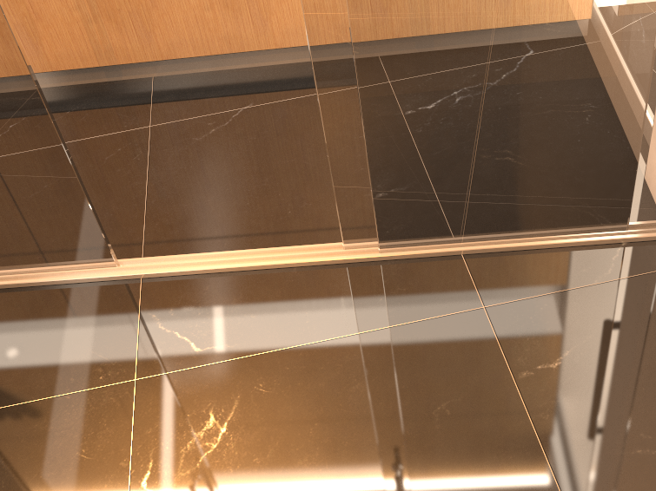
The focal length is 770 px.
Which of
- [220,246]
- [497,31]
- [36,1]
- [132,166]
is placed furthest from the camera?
[36,1]

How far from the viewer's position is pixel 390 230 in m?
2.32

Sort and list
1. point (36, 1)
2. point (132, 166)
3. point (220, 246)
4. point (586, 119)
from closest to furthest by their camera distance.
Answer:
point (586, 119), point (220, 246), point (132, 166), point (36, 1)

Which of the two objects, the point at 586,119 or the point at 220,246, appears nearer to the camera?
the point at 586,119

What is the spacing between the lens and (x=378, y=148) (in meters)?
2.12

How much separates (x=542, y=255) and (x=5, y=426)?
160cm

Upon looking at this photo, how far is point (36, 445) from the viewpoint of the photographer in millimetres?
2048

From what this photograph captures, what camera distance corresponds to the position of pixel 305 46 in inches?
132

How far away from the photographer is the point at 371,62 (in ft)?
6.37

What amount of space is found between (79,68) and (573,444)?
2.63 m

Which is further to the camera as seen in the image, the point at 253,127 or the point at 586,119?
the point at 253,127

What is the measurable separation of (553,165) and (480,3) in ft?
1.76

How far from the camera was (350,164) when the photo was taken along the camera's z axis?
2.19 meters

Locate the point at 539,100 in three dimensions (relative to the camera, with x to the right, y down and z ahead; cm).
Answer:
(55, -38, 199)

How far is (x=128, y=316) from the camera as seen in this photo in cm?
236

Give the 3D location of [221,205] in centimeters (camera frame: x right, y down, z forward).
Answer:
(-37, -14, 271)

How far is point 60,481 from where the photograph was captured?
1.96m

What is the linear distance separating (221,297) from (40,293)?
608 mm

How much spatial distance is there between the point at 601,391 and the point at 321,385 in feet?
2.36

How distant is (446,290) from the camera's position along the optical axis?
225cm

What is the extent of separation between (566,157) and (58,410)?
1.56m

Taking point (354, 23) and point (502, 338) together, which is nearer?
point (354, 23)

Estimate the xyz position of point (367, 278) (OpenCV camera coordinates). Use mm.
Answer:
(119, 101, 2333)
